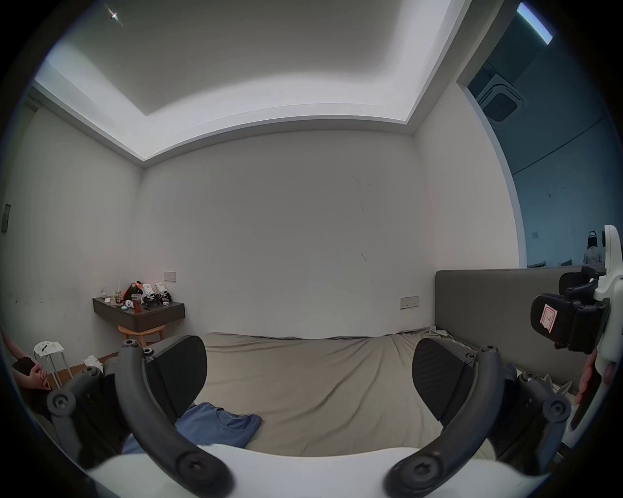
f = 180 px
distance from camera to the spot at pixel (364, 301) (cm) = 136.2
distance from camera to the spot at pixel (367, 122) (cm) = 140.6
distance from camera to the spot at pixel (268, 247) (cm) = 143.1
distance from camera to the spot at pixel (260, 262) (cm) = 142.2
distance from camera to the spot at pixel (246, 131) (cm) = 146.6
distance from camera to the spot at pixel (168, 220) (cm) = 149.5
